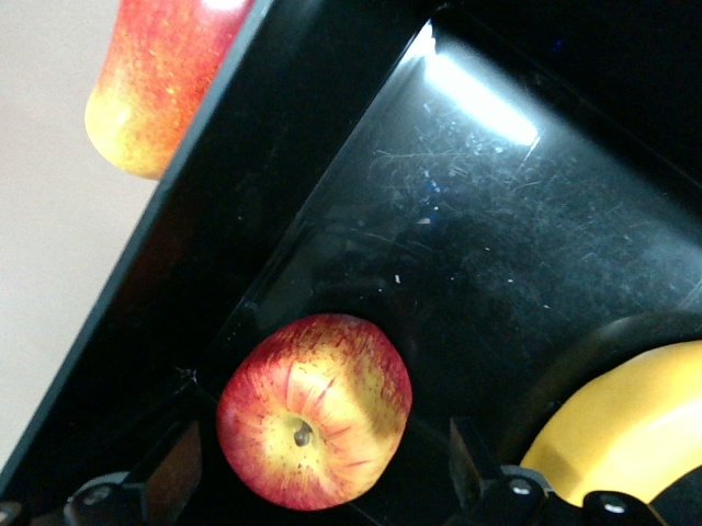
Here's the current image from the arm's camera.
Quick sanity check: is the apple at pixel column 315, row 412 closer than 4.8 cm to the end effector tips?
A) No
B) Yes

B)

